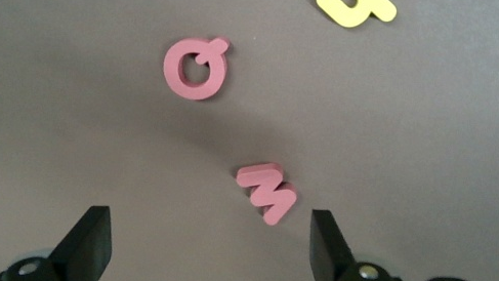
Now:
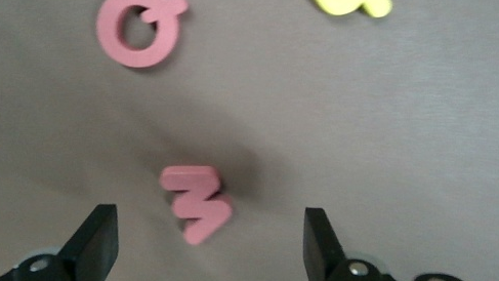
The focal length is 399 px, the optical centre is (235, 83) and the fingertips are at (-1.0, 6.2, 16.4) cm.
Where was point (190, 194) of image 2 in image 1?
[261, 187]
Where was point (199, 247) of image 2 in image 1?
[277, 226]
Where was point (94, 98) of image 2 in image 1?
[175, 127]
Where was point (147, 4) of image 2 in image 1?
[197, 50]
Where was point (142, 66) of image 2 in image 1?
[204, 97]
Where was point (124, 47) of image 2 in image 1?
[188, 86]
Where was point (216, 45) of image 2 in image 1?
[258, 68]
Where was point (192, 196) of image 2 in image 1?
[263, 189]
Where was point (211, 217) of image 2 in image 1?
[282, 203]
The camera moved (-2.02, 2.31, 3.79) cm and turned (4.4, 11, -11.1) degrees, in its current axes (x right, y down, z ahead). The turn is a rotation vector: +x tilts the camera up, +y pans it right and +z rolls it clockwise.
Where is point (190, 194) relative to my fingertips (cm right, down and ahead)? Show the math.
Match in image 1: (261, 187)
Lens distortion: small
Corrected for the turn = (261, 187) rotated by (-4.4, -11, 11.1) degrees = (160, 217)
Parallax in x = 160 − 190 = -30 px
Pixels from centre = 160 − 235 = -75 px
Depth = (focal length × move right − pixels from centre × move ahead) ÷ parallax = (399 × (-2.02) − (-75) × 3.79) ÷ (-30) = (-805.98 − (-284.25)) ÷ (-30) = -521.73 ÷ (-30) = 17.4 cm
Right of the camera = (x − centre x) × depth ÷ focal length = (190 − 235) × 17.4 ÷ 399 = -2.0 cm
Down from the camera = (y − centre y) × depth ÷ focal length = (194 − 83) × 17.4 ÷ 399 = 4.8 cm
From the fingertips = (right, down, depth) − fingertips = (-2.0, 4.8, 17.4) − (-1.0, 6.2, 16.4) = (-1.0, -1.4, 1.0) cm
Between the fingers? maybe
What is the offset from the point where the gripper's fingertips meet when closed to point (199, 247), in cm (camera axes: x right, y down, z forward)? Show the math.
Match in image 1: (277, 226)
Lens distortion: small
Corrected for the turn = (277, 226) rotated by (-4.4, -11, 11.1) degrees = (168, 260)
Parallax in x = 168 − 199 = -31 px
Pixels from centre = 168 − 235 = -67 px
Depth = (focal length × move right − pixels from centre × move ahead) ÷ parallax = (399 × (-2.02) − (-67) × 3.79) ÷ (-31) = (-805.98 − (-253.93)) ÷ (-31) = -552.05 ÷ (-31) = 17.8 cm
Right of the camera = (x − centre x) × depth ÷ focal length = (199 − 235) × 17.8 ÷ 399 = -1.6 cm
Down from the camera = (y − centre y) × depth ÷ focal length = (247 − 83) × 17.8 ÷ 399 = 7.3 cm
From the fingertips = (right, down, depth) − fingertips = (-1.6, 7.3, 17.8) − (-1.0, 6.2, 16.4) = (-0.6, 1.1, 1.4) cm
Between the fingers? maybe
